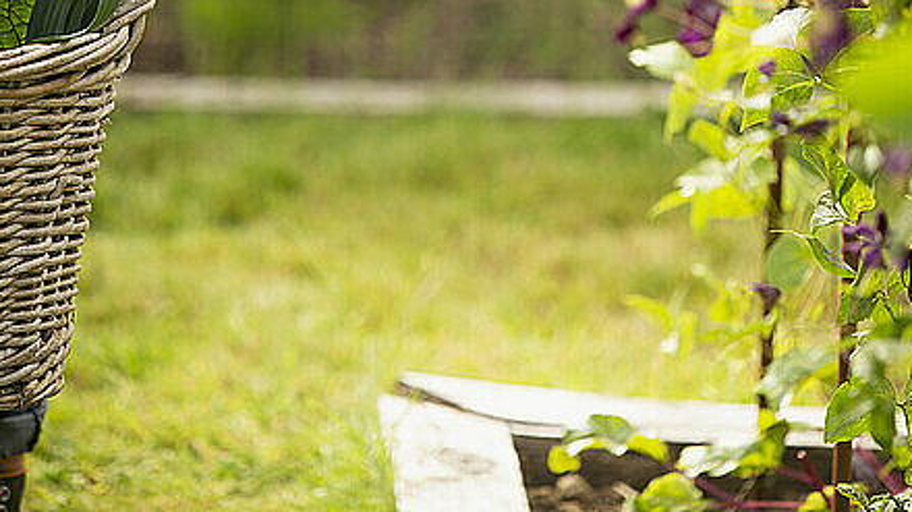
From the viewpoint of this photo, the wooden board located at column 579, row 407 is 225.4 cm away.
